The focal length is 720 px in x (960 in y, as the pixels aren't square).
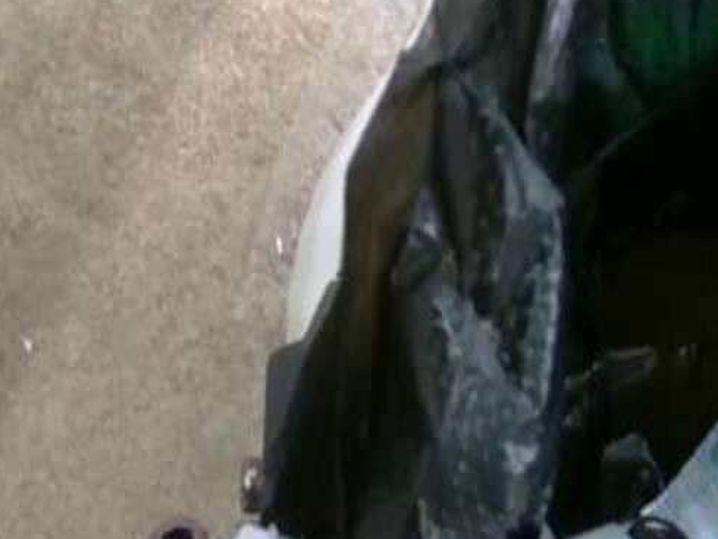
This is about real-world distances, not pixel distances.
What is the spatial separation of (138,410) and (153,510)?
0.122 ft

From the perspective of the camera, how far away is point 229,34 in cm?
44.2

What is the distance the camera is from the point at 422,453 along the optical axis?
0.265ft

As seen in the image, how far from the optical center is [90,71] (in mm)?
395

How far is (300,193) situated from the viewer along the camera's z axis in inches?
16.07

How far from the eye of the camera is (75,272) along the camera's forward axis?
341 mm

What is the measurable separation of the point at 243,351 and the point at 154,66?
14.4cm

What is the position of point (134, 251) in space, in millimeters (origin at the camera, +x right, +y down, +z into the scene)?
(-113, -7, 357)

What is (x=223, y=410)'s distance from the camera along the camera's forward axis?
0.34m

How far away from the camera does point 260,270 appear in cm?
37.8

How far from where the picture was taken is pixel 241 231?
38.4 centimetres

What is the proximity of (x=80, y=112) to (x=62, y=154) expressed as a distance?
0.02 m

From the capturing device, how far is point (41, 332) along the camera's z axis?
323mm

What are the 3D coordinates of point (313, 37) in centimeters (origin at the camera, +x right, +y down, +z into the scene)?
(-2.9, -11.0, 46.4)

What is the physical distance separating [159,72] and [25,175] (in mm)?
92

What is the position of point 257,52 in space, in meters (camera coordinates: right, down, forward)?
(-0.062, -0.099, 0.443)
